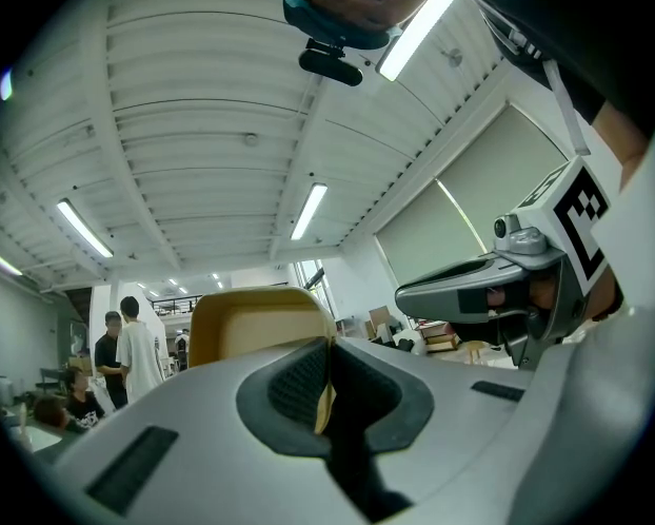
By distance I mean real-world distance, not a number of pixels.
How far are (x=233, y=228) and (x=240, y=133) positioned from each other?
1637mm

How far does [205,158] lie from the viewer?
1.318m

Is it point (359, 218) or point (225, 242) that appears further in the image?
point (359, 218)

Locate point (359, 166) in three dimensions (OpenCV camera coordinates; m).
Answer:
(0.506, -1.520, 2.251)

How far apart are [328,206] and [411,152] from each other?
1.775 metres

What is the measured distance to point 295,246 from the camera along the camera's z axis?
3862 mm

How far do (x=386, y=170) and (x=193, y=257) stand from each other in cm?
413.9

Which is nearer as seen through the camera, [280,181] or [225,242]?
[280,181]

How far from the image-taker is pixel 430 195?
2.549 metres

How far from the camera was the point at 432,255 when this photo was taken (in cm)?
275.7

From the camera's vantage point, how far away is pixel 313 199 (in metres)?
2.065

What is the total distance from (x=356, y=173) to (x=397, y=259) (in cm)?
202.6

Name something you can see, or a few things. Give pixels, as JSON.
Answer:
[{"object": "container", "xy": [259, 324]}]

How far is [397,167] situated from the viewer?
2.460 meters

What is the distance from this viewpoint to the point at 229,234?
8.570 ft

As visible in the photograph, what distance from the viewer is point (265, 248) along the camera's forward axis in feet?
11.376

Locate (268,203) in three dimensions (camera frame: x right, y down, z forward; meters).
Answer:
(-0.941, -0.928, 2.344)

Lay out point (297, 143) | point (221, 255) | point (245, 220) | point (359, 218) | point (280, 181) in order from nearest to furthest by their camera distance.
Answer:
point (297, 143) → point (280, 181) → point (245, 220) → point (221, 255) → point (359, 218)
